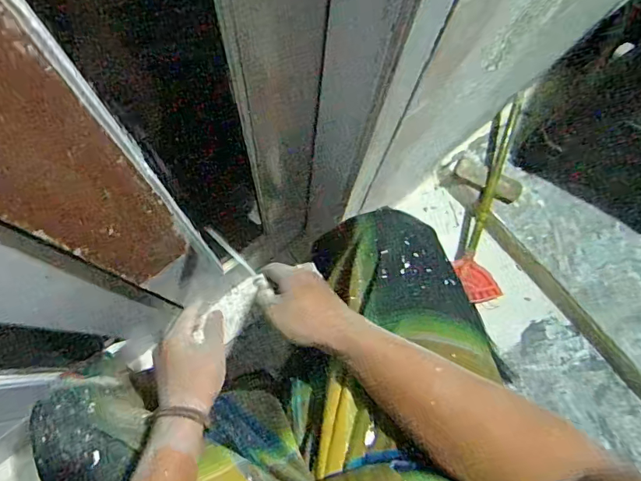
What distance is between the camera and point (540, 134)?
118.4cm

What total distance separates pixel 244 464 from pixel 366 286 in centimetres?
22.8

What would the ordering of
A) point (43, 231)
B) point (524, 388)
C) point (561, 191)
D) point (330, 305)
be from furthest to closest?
point (561, 191) → point (524, 388) → point (330, 305) → point (43, 231)

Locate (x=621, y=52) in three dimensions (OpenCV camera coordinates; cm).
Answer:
(65.3, -40.9, 106.2)

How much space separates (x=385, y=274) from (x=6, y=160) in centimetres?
37.7

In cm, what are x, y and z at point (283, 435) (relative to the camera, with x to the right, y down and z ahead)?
(-4.3, 21.7, 50.0)

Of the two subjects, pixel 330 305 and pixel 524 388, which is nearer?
pixel 330 305

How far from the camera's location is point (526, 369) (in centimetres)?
110.0

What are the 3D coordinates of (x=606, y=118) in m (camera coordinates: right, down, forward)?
(0.640, -0.274, 1.088)

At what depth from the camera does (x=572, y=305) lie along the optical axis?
1.121 meters

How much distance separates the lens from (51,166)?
298mm

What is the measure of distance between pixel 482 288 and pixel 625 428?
0.441 meters

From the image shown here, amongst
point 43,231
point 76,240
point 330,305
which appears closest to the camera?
point 43,231

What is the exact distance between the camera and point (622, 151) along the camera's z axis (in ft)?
3.614

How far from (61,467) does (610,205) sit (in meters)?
1.265

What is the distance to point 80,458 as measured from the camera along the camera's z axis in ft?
1.561

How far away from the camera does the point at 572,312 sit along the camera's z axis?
1.123 metres

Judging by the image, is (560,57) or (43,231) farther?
(560,57)

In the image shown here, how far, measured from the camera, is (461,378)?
16.34 inches

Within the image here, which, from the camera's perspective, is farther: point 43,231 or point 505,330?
point 505,330

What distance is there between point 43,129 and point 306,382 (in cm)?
39.0

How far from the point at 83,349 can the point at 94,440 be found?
0.232 metres

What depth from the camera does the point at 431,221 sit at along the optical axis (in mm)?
1223
